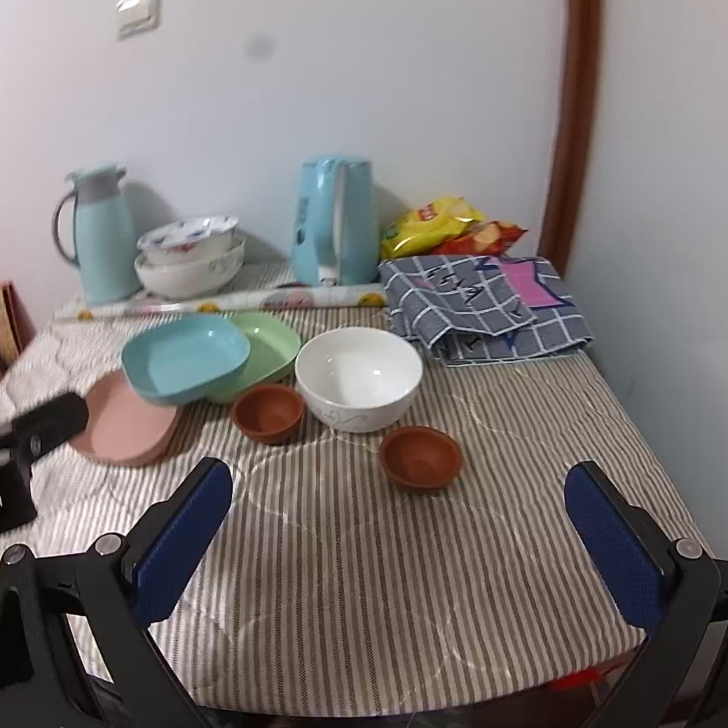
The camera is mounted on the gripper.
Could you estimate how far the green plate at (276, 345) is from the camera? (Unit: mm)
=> 481 mm
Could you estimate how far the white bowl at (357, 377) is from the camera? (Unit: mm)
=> 418 mm
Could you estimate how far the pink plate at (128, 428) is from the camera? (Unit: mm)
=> 345 mm
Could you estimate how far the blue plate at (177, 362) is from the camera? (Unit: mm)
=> 399 mm
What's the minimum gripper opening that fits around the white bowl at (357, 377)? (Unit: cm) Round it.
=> 12 cm
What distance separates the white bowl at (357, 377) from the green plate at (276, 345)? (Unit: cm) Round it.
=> 13 cm
